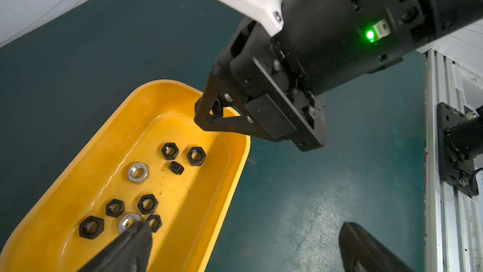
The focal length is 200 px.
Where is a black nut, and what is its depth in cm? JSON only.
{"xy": [92, 227], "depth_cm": 23.2}
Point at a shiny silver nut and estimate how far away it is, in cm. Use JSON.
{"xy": [138, 173], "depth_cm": 26.8}
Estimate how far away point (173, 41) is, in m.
0.39
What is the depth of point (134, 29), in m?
0.38
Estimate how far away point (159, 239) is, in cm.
24.3
